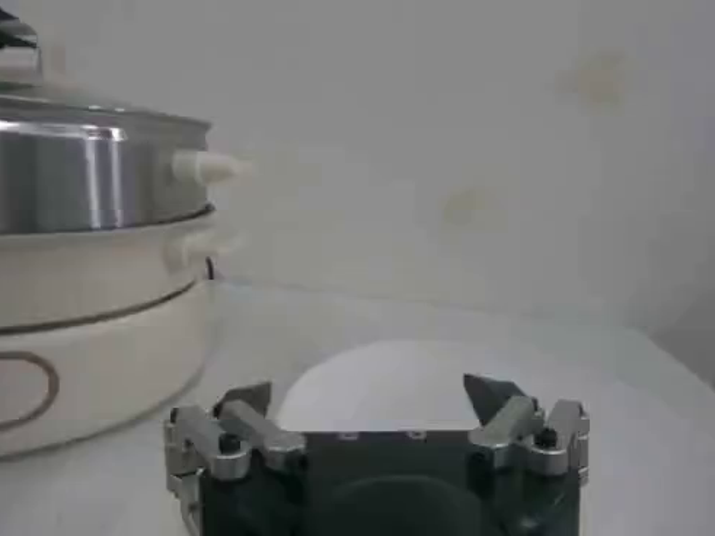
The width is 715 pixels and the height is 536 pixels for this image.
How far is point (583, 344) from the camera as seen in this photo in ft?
1.943

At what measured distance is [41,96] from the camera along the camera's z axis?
27.2cm

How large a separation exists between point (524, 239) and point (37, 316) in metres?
0.574

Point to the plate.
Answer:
(389,372)

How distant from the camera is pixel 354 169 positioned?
668 millimetres

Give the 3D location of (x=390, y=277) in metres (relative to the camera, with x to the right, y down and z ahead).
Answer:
(0.048, 0.014, 0.692)

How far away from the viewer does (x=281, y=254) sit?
703 mm

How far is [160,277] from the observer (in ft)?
1.106

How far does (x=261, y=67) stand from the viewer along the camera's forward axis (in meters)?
0.658

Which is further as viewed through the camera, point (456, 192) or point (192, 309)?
point (456, 192)

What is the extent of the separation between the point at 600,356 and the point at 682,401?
0.336 ft

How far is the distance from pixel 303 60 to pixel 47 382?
51.8 centimetres

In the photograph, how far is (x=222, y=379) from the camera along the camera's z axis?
431mm

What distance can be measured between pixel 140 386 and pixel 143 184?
14.7 cm

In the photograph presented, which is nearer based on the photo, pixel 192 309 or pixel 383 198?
pixel 192 309

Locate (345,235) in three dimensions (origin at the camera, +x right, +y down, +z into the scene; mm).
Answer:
(-17, -47, 686)

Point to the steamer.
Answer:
(26, 181)

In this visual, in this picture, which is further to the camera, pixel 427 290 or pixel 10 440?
pixel 427 290

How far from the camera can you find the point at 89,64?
26.98 inches
